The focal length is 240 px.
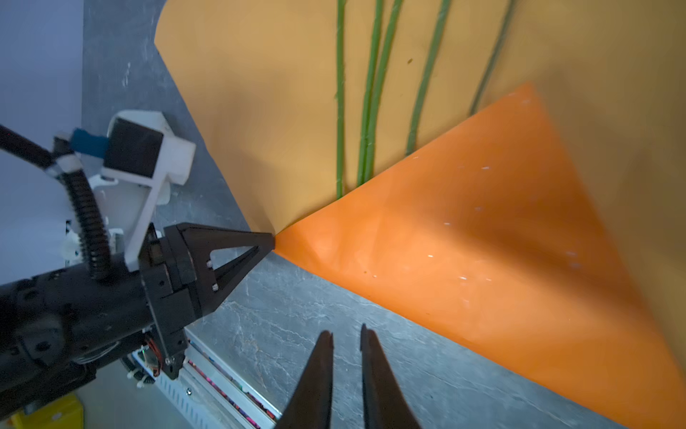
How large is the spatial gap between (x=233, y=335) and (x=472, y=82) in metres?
0.343

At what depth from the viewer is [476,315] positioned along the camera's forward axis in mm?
154

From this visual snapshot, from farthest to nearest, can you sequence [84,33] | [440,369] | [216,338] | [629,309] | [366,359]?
1. [84,33]
2. [216,338]
3. [440,369]
4. [629,309]
5. [366,359]

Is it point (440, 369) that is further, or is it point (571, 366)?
point (440, 369)

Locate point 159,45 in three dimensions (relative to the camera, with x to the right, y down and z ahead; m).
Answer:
(-0.247, -0.199, 0.317)

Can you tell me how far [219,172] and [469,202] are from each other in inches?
10.39

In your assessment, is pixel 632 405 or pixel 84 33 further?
pixel 84 33

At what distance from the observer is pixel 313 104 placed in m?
0.219

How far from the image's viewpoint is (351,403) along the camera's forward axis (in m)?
0.225

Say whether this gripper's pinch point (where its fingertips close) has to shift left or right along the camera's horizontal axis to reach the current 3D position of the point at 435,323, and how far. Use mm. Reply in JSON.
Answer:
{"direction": "right", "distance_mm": 63}

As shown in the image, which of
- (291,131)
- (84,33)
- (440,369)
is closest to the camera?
(440,369)

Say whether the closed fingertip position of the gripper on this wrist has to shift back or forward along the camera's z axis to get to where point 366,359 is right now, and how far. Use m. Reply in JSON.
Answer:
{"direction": "back", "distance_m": 0.019}

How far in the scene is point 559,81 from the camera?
14.3cm

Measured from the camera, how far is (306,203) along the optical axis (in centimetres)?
23.0

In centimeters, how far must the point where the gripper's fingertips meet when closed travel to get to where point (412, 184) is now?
10.5

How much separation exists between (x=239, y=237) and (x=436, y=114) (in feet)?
0.619

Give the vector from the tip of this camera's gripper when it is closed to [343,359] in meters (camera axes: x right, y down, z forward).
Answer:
(-0.002, 0.084, 0.131)

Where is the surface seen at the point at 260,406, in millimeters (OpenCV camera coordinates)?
(-103, 222, 286)

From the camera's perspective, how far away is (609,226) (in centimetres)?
13.8

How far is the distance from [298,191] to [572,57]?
0.212 m

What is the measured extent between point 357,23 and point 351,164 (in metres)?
0.106

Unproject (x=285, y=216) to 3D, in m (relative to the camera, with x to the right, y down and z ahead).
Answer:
(-0.062, 0.009, 0.243)

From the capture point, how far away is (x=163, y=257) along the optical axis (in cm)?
16.4

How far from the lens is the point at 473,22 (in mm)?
160

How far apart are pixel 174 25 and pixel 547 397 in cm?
49.9

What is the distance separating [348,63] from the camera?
201mm
